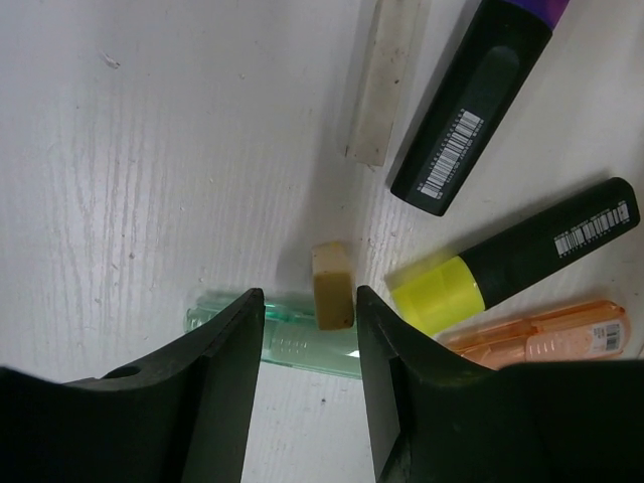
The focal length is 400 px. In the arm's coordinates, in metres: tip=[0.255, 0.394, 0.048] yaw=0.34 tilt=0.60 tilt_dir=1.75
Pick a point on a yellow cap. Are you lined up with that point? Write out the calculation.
Yellow cap: at (441, 297)
Where the gripper would land if lowered vertically: (310, 295)
Error right in the picture ≈ 0.053 m
Error up in the picture ≈ -0.006 m
Picture right, in the arm's axes = (cos(yaw), sin(yaw)) = (cos(0.34), sin(0.34)) = (0.943, 0.333)
Picture up, in the arm's axes = (-sin(yaw), cos(yaw)) = (-0.333, 0.943)
Move = error right · picture right + error up · picture up = 0.053 · (0.943, 0.333) + (-0.006) · (-0.333, 0.943) = (0.052, 0.012) m
New position = tip + move = (0.255, 0.394) + (0.052, 0.012) = (0.307, 0.406) m
Length of the move = √(0.052² + 0.012²) = 0.053 m
Lined up (within 0.02 m)? 0.053 ≥ 0.02, so no
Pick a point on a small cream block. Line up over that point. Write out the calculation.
Small cream block: at (332, 267)
Where the gripper would land if lowered vertically: (310, 295)
Error right in the picture ≈ 0.008 m
Error up in the picture ≈ 0.013 m
Picture right, in the arm's axes = (cos(yaw), sin(yaw)) = (cos(0.34), sin(0.34)) = (0.943, 0.333)
Picture up, in the arm's axes = (-sin(yaw), cos(yaw)) = (-0.333, 0.943)
Move = error right · picture right + error up · picture up = 0.008 · (0.943, 0.333) + 0.013 · (-0.333, 0.943) = (0.003, 0.015) m
New position = tip + move = (0.255, 0.394) + (0.003, 0.015) = (0.258, 0.409) m
Length of the move = √(0.003² + 0.015²) = 0.015 m
Lined up before the move (within 0.02 m)? 0.015 < 0.02, so yes
